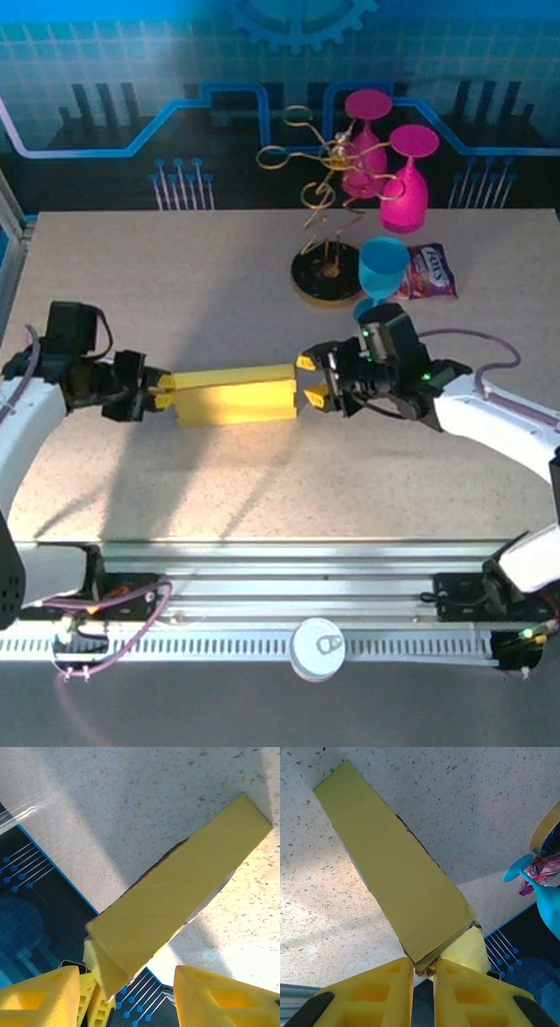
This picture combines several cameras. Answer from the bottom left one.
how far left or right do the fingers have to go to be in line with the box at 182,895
right by 3 cm
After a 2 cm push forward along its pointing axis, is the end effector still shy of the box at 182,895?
yes
